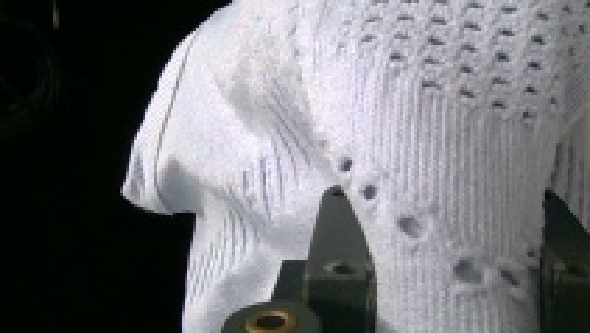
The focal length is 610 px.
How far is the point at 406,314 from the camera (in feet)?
0.253

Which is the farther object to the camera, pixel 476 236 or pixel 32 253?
pixel 32 253

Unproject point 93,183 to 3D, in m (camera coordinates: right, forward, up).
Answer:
(-0.263, 0.844, -0.023)

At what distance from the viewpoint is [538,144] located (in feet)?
0.260

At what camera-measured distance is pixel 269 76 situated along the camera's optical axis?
11.0 centimetres

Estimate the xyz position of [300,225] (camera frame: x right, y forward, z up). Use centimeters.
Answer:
(0.1, 12.0, -1.2)

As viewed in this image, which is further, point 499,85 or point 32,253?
point 32,253

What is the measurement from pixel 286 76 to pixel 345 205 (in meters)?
0.024

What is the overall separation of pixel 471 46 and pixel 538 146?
16mm

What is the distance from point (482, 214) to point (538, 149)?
0.039 feet

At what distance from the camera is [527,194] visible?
0.079 meters

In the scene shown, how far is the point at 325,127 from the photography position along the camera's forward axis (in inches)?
3.49

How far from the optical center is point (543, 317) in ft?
0.245

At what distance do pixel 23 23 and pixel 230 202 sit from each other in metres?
0.708

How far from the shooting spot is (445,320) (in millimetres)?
75

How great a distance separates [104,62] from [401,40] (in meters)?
0.781

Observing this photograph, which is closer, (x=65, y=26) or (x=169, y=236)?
(x=65, y=26)

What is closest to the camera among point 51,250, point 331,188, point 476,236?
point 476,236

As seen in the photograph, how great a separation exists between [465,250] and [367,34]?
0.108ft

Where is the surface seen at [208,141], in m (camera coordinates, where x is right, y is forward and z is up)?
(-0.020, 0.147, 0.006)

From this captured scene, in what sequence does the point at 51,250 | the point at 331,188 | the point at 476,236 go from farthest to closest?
1. the point at 51,250
2. the point at 331,188
3. the point at 476,236

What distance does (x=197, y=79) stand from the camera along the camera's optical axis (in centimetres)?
15.7

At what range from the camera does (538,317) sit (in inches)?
3.02
